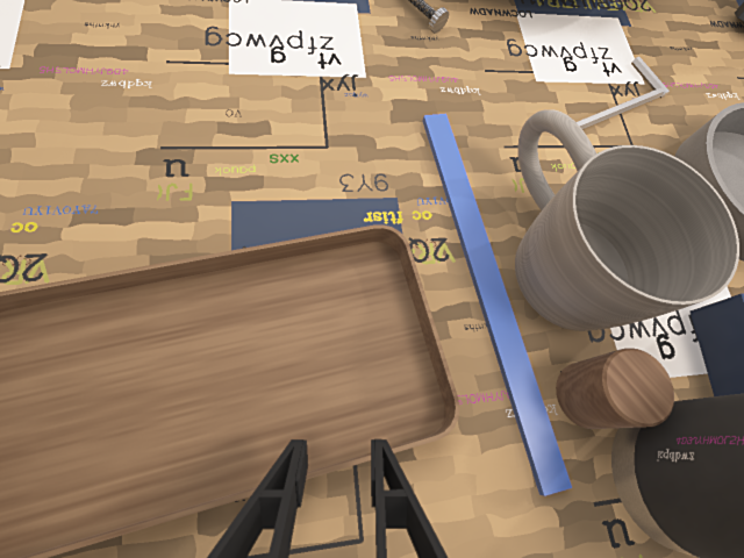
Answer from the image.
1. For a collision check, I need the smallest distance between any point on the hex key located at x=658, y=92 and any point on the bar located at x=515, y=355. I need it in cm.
7.5 cm
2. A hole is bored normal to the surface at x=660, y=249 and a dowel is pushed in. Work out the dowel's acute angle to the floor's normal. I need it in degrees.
85°
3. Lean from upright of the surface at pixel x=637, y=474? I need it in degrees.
1°
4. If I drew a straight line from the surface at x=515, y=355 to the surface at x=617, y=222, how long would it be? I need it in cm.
9.2 cm
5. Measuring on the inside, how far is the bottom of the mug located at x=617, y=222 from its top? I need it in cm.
5.7 cm
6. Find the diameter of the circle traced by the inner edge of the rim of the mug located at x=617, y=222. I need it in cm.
6.9 cm
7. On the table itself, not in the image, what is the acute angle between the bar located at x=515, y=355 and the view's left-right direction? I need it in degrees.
77°
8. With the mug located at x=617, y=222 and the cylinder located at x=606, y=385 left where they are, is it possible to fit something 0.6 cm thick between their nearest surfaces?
Yes
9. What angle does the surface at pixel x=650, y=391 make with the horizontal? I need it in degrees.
0°
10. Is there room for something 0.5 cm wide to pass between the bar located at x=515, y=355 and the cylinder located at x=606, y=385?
Yes
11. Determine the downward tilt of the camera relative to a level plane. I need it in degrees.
68°
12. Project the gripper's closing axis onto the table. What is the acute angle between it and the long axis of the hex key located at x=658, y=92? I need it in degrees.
28°
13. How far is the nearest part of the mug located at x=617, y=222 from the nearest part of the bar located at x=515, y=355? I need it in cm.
0.9 cm
